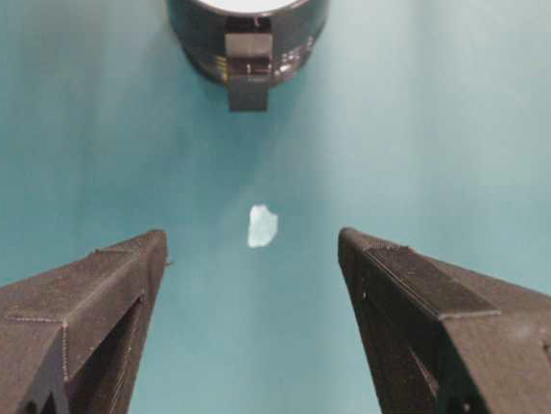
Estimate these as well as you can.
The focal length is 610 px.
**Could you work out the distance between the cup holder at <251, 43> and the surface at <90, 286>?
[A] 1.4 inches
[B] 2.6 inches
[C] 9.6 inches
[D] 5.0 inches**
[D]

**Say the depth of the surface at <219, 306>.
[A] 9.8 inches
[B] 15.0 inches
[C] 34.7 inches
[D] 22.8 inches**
[A]

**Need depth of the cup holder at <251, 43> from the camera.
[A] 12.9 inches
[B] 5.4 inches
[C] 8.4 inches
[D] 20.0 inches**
[C]

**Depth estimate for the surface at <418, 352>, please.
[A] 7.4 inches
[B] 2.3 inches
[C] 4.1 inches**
[C]

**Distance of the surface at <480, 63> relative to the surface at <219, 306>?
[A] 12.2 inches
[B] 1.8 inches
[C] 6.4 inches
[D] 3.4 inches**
[C]

